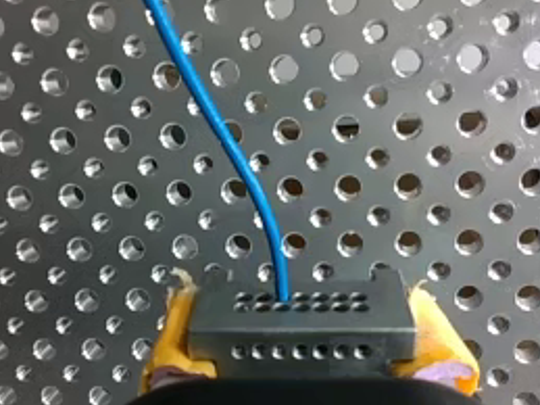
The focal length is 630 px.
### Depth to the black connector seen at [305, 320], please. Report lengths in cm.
Roughly 12.1 cm.

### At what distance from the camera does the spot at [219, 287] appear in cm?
13.3 cm or so.

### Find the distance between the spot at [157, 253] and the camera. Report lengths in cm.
It's 23.1 cm away.

